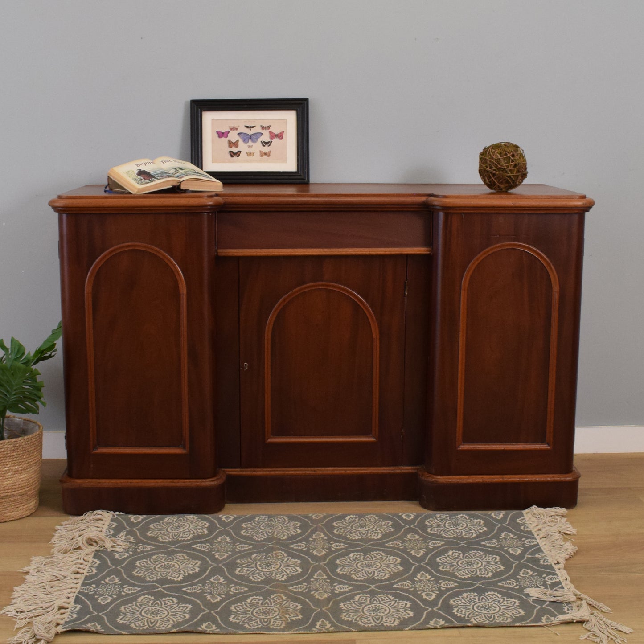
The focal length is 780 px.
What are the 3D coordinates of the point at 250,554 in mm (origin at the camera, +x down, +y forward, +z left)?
(609, 2051, 188)

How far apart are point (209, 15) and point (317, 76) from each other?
40 cm

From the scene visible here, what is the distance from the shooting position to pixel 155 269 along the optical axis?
2.20m

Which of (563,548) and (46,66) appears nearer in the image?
(563,548)

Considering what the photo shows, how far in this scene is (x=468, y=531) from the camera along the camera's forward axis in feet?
7.14

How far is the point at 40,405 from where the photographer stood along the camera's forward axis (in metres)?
2.76

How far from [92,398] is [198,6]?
1294 millimetres

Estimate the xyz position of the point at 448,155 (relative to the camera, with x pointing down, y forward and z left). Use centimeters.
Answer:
(-56, 263, -43)

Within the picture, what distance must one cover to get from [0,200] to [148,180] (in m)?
0.74

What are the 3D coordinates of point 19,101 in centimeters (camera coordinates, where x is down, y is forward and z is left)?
(-72, 256, 99)

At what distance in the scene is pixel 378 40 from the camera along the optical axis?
2.56 meters

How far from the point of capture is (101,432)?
2279 mm

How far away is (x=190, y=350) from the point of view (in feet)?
7.35

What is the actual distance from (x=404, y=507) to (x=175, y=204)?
1117 mm

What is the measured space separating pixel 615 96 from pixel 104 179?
174 cm

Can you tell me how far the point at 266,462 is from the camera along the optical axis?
7.84 feet

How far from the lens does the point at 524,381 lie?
90.7 inches

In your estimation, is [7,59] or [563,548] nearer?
[563,548]

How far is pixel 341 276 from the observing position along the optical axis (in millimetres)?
2295

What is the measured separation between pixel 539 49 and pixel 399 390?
4.03ft
